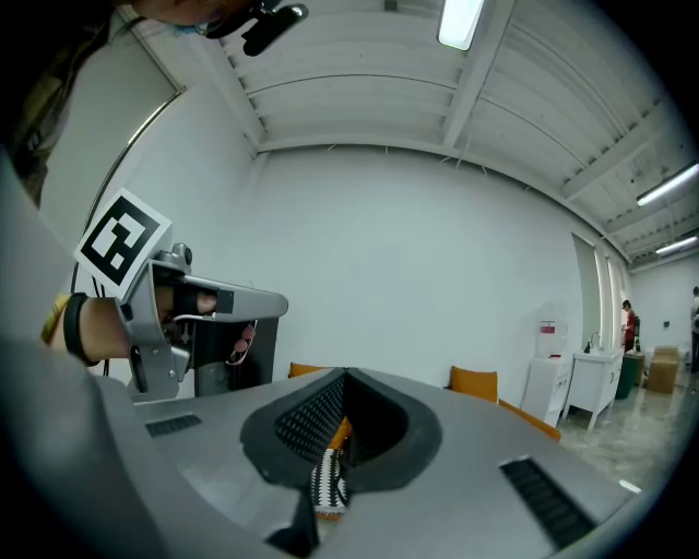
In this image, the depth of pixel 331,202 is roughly 1.31 m.
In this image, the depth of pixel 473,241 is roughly 1.17 m.
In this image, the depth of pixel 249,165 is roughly 1.38 m.
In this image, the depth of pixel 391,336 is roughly 1.08 m.
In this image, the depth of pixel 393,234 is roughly 1.22 m.
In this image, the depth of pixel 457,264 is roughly 1.15 m.
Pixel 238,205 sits 1.32 m from the camera.
